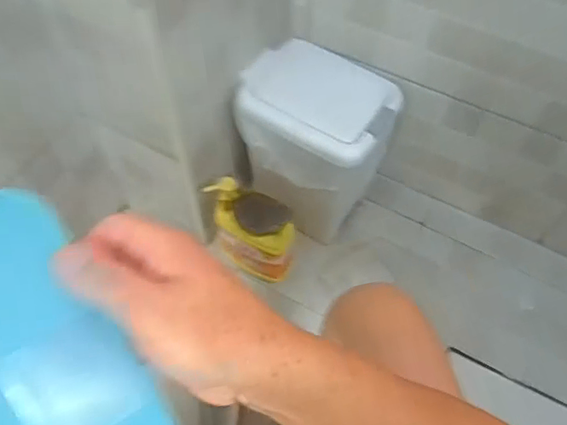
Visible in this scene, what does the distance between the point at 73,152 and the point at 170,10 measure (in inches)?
13.56

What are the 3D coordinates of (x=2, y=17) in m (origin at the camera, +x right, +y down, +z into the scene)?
(-0.368, -0.256, 0.682)

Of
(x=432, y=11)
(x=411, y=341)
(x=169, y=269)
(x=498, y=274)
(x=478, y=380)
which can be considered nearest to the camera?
(x=169, y=269)

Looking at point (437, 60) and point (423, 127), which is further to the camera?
point (423, 127)

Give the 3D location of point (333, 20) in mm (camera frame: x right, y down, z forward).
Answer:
(90, -340, 893)

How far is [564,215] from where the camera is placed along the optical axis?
1007 millimetres

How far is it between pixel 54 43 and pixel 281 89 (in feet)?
1.13

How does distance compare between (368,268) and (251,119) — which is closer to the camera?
(251,119)

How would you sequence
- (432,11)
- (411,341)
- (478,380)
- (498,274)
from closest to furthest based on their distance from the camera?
1. (411,341)
2. (432,11)
3. (478,380)
4. (498,274)

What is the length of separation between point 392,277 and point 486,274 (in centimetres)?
22.7

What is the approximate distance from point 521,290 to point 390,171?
0.38m

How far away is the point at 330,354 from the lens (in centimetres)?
26.7

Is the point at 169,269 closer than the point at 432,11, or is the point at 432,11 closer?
the point at 169,269

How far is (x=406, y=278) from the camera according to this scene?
1033mm

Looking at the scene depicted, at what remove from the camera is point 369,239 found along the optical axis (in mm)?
1029

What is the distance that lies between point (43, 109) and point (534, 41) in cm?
76.7

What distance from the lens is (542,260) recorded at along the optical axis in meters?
1.04

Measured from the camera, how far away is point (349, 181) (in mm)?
1047

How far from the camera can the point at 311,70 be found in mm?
856

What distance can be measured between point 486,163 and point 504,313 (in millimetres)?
331

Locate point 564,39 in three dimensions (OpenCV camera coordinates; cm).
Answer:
(42.6, -26.2, 74.5)

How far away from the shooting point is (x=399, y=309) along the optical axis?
456 millimetres

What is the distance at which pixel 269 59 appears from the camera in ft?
2.85
